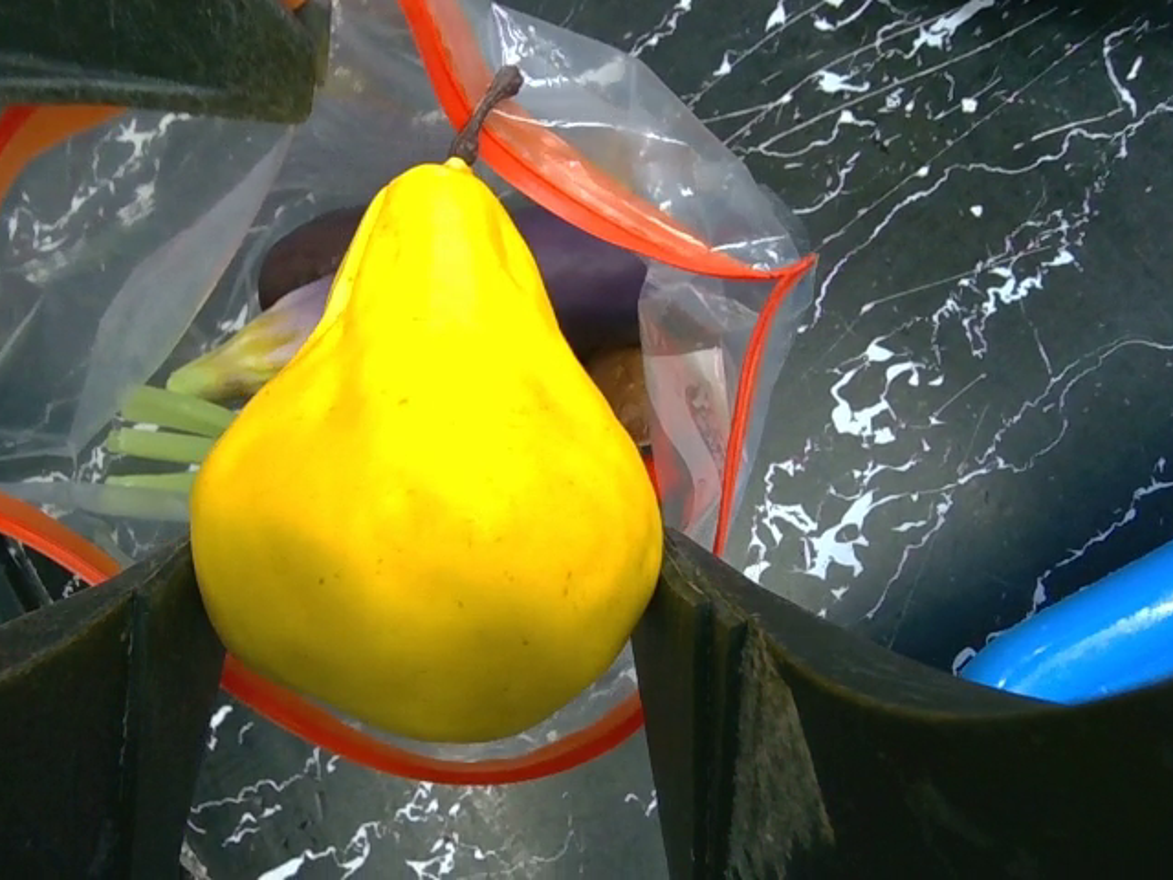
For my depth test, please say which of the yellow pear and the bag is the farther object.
the bag
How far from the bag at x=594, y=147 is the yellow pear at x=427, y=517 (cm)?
8.2 cm
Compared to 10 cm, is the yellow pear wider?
no
